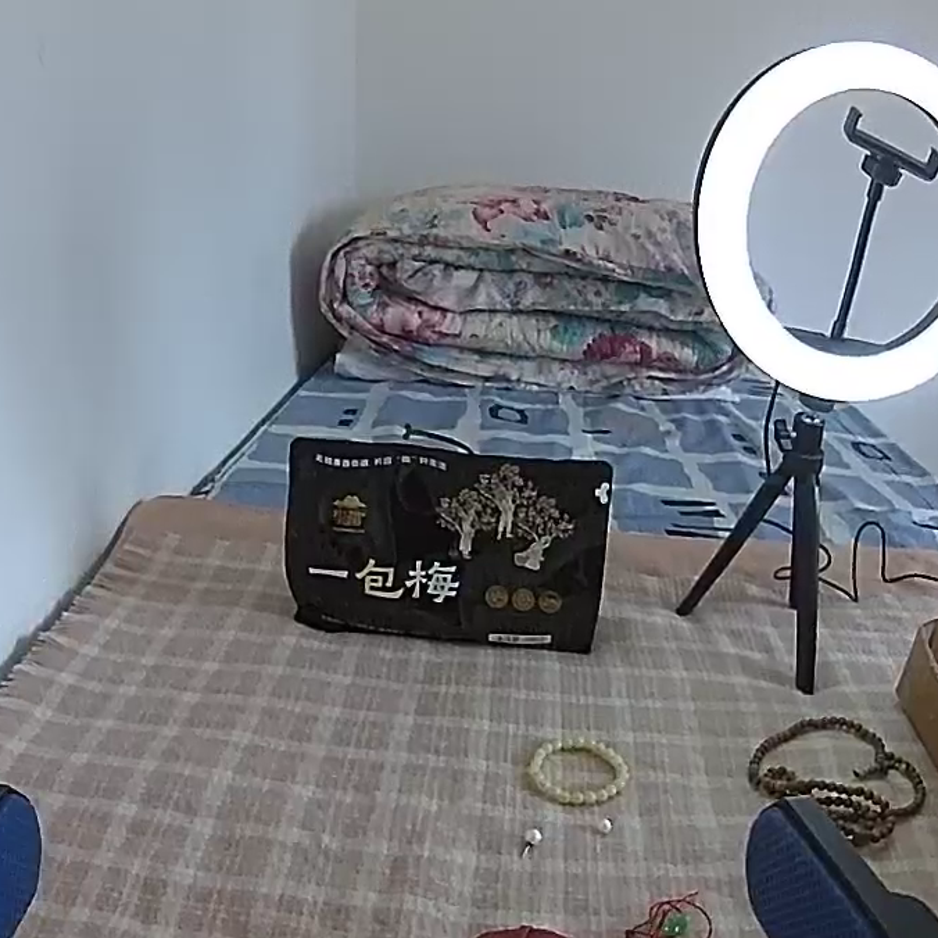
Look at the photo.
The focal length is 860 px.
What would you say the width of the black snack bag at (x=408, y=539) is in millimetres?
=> About 142 millimetres across.
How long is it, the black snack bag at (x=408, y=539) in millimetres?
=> 234 millimetres.
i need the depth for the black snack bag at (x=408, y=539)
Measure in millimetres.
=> 625 millimetres from the camera.
